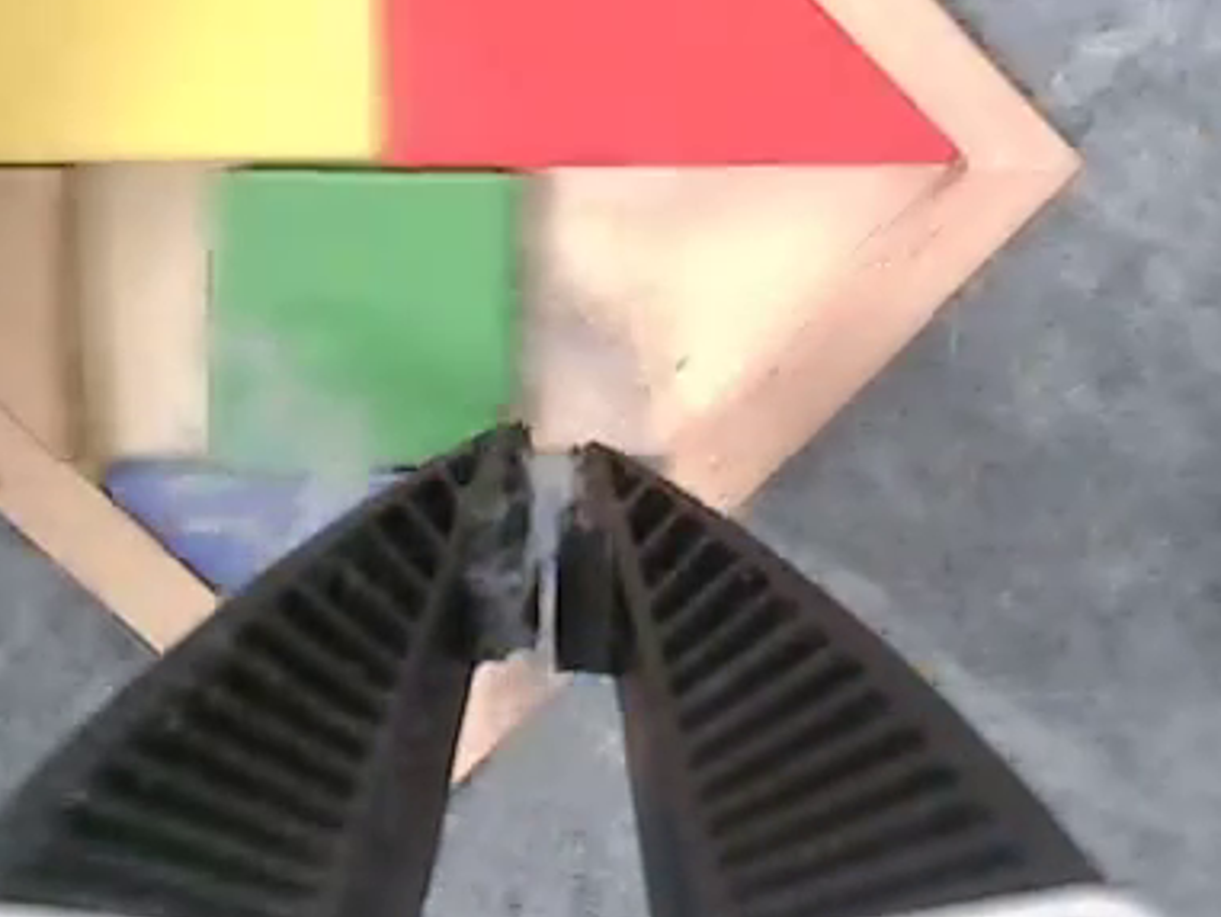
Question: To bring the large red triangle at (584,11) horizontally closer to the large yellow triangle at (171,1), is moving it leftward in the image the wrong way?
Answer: no

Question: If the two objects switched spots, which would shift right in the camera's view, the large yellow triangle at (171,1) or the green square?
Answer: the large yellow triangle

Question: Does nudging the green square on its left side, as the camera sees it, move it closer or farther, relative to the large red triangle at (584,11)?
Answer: closer

